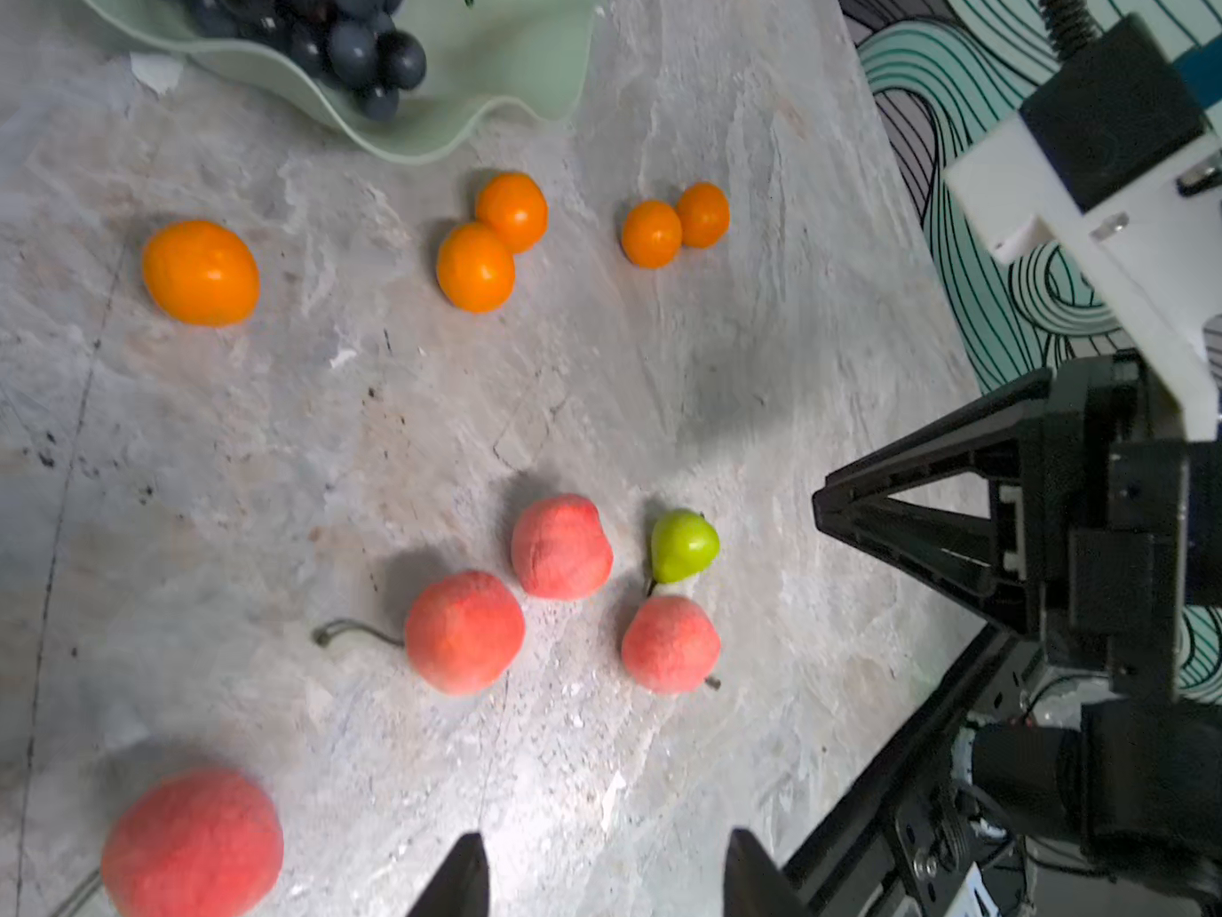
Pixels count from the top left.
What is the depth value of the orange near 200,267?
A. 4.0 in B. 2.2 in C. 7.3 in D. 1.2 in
C
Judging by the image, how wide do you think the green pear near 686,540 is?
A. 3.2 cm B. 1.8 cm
A
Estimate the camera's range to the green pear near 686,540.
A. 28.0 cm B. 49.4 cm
A
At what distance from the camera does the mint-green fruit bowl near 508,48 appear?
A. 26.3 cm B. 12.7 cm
A
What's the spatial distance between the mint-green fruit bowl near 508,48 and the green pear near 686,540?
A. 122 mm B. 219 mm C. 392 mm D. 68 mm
B
